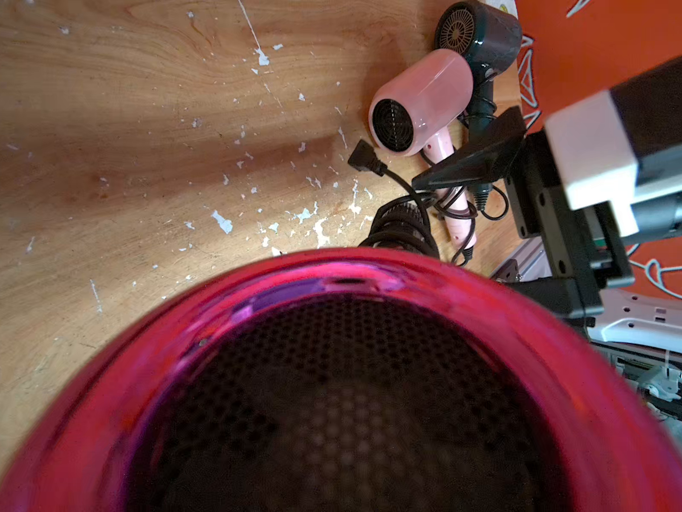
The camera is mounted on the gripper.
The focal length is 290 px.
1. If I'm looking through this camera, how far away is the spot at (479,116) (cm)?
40.7 cm.
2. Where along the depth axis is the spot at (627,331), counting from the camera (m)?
0.356 m.
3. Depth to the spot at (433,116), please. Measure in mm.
291 mm.
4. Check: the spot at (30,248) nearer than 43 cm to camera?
Yep.
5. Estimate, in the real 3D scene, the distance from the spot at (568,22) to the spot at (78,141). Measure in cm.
79.2 cm.
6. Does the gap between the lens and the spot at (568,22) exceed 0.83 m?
Nope.
